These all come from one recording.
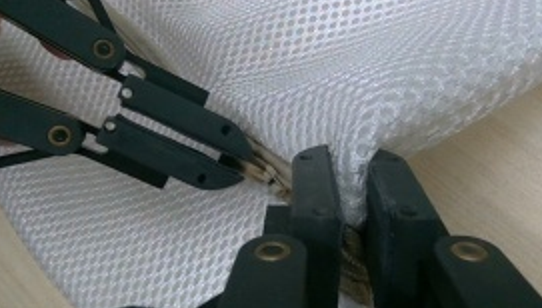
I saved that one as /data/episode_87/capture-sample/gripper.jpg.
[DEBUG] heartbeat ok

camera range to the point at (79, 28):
0.118 m.
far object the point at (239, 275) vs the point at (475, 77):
The point at (475, 77).
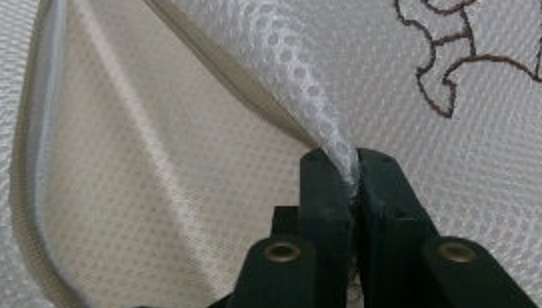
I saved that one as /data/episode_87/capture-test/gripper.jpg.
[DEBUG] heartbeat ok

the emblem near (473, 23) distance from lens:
0.195 m.
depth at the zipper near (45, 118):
0.180 m.
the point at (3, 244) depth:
0.149 m.
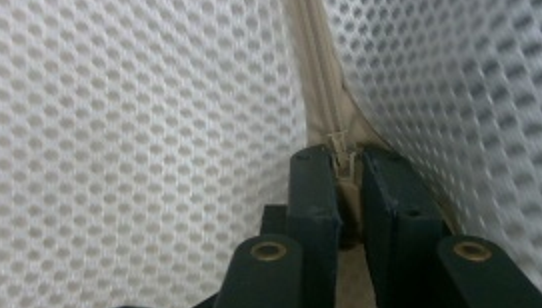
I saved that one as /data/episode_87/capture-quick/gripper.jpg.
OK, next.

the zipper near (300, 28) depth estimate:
0.100 m.
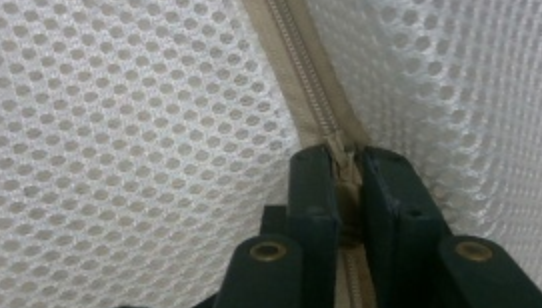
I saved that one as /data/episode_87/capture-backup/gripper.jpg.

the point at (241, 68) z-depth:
0.097 m.
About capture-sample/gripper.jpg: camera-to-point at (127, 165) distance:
0.128 m.
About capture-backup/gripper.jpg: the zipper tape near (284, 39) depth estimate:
0.098 m.
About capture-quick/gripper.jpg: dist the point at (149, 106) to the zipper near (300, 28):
0.039 m.
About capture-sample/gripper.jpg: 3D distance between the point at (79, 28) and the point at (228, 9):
0.082 m.
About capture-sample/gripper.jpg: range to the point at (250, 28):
0.179 m.
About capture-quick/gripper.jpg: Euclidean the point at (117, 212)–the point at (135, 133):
0.018 m.
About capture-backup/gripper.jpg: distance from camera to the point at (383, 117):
0.096 m.
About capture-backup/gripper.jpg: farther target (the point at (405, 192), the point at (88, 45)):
The point at (88, 45).
